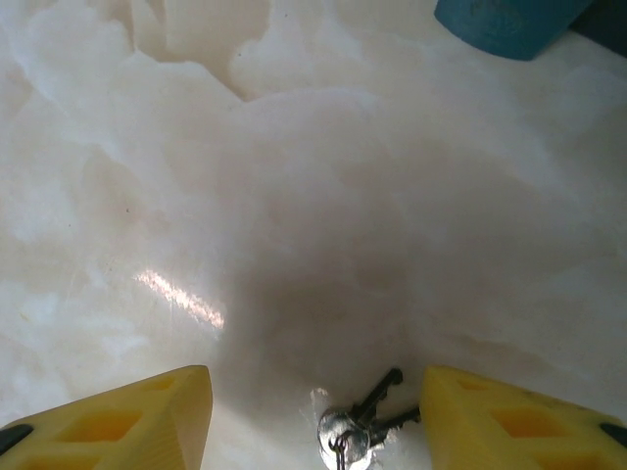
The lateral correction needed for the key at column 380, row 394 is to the right.
